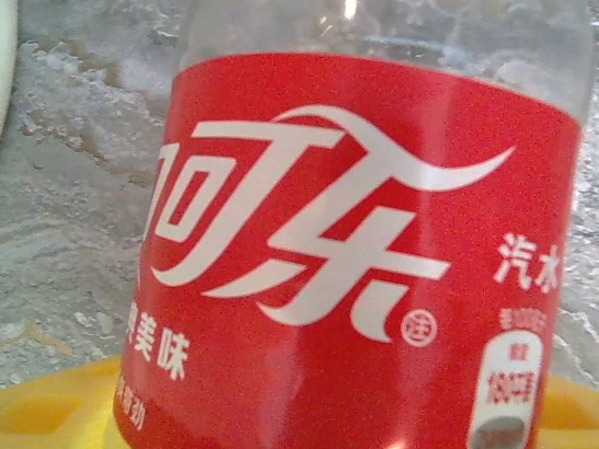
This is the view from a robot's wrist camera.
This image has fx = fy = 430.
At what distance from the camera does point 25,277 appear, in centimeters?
10.6 centimeters
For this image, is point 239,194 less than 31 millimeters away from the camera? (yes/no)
no
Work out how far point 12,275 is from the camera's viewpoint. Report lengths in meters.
0.107 meters
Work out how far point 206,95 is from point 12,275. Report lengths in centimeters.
8.5 centimeters
